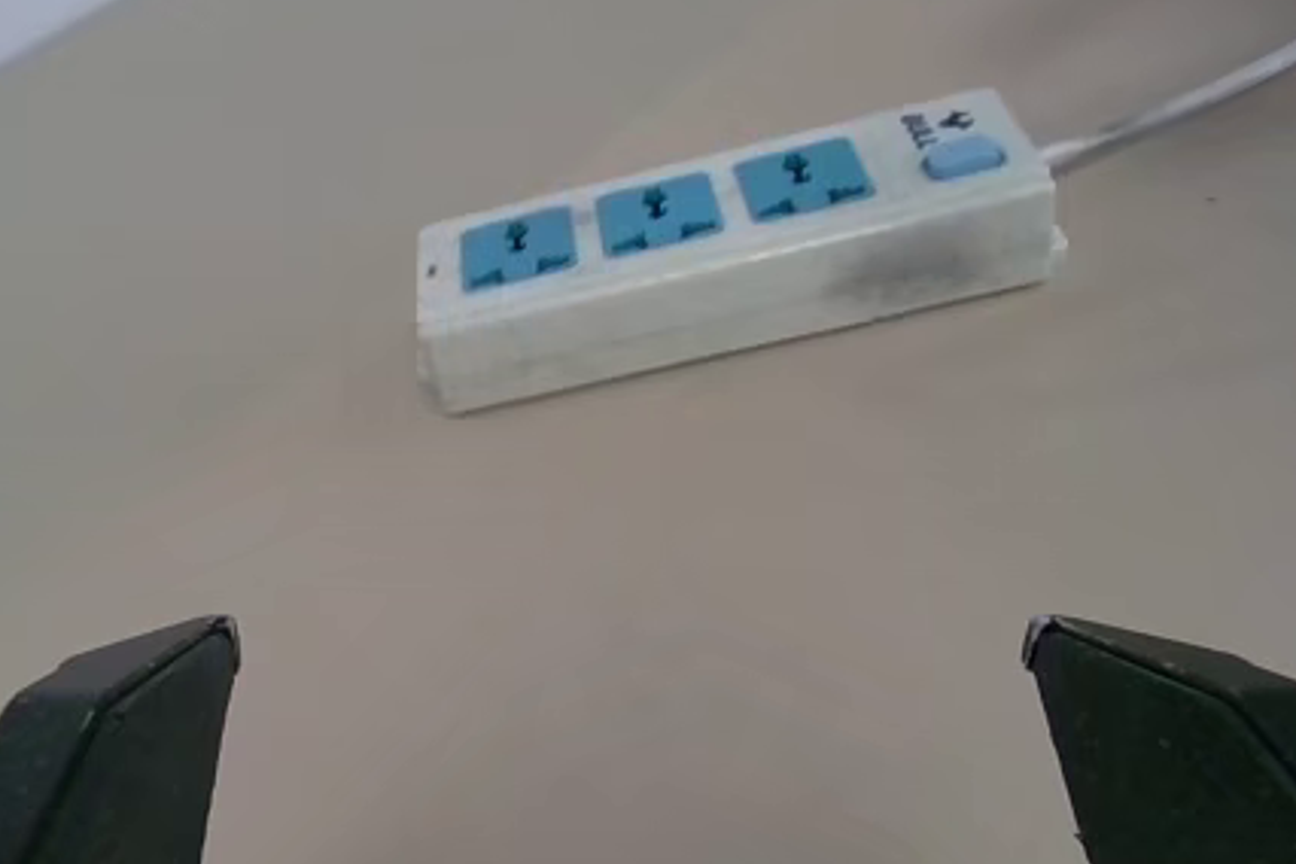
To sit at the horizontal centre of the frame, the blue switch should move left.
To get the blue switch at (x=956, y=156) to the position of the power strip at (x=917, y=208), move it in camera terms 1.1 cm left, 1.4 cm down and 0.2 cm back.
